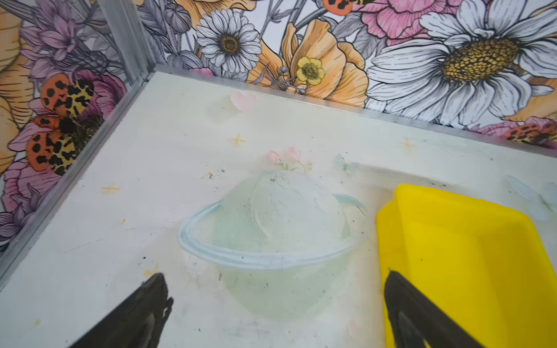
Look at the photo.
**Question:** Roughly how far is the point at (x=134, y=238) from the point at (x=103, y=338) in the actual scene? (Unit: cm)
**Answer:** 26.8

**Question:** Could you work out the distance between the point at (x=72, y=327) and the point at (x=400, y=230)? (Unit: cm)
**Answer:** 37.6

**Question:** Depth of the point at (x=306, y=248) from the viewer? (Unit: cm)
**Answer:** 31.1

